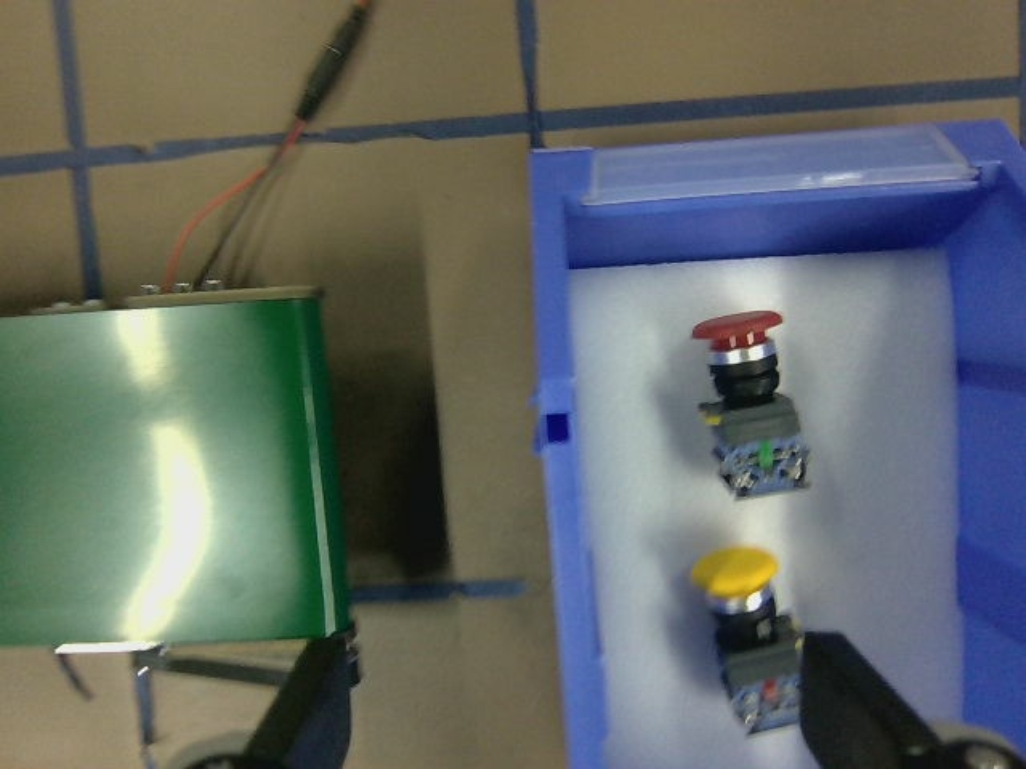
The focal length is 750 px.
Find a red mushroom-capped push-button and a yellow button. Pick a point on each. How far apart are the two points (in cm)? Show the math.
Red mushroom-capped push-button: at (743, 329), depth ≈ 31.3 cm
Yellow button: at (731, 572), depth ≈ 33.0 cm
Difference in the image plane ≈ 10.7 cm
Depth difference = 33.0 − 31.3 = 1.7 cm
Distance = √(difference in the image plane² + depth difference²) = √(10.7² + 1.7²) = 10.8 cm
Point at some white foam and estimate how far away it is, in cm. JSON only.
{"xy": [863, 543], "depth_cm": 35.2}
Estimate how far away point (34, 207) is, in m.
0.391
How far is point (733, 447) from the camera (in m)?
0.319
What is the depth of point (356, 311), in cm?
38.7
